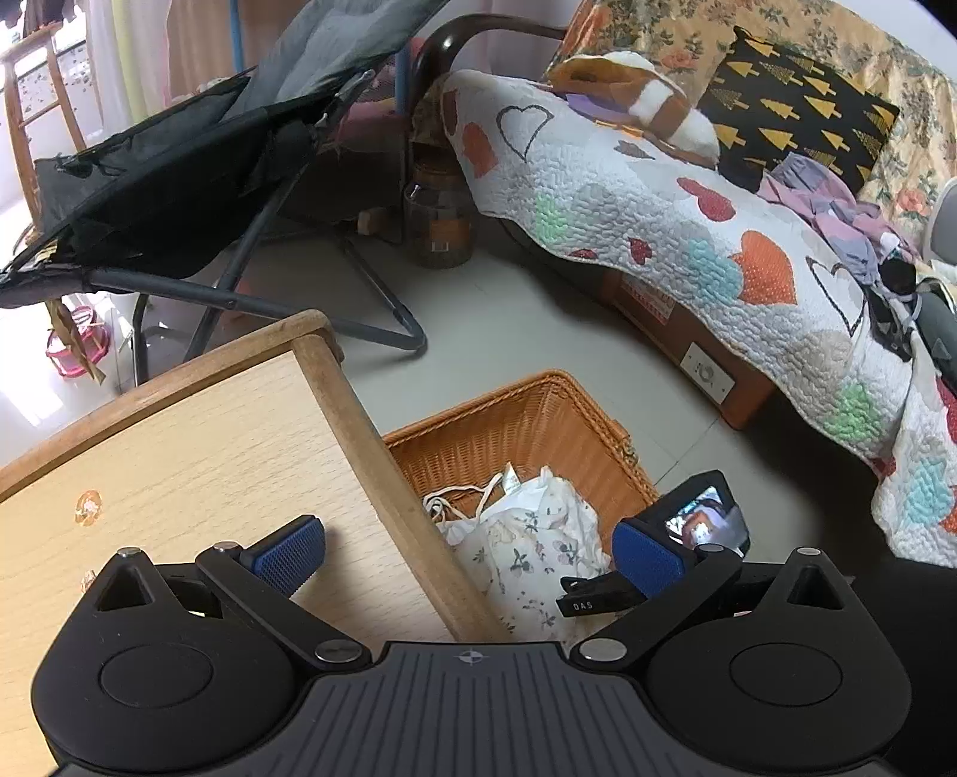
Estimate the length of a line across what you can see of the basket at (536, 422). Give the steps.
Actual size ≈ 27.9 cm
Edges: (431, 417), (649, 480)
Apparent size = √((649 − 431)² + (480 − 417)²) = 227 px
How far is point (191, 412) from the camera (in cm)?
18.7
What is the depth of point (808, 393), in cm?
47.7
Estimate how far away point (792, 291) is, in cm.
45.1
